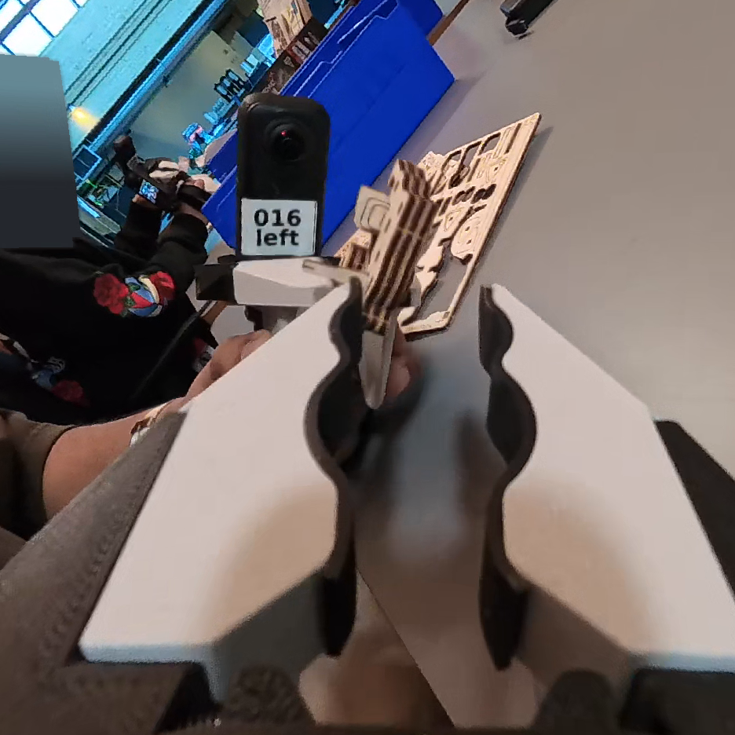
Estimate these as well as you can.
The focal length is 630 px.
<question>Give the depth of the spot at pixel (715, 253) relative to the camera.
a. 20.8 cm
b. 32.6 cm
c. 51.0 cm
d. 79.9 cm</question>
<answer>a.</answer>
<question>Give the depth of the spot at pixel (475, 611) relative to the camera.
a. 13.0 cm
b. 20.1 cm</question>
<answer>b.</answer>
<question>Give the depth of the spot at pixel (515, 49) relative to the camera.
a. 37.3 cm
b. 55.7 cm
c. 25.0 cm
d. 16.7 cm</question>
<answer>b.</answer>
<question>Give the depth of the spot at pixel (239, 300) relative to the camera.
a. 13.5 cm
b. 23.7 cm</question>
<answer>b.</answer>
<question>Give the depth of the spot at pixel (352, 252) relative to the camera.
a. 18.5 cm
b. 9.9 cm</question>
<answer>a.</answer>
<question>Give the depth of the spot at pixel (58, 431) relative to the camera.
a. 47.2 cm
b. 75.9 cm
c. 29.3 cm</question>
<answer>a.</answer>
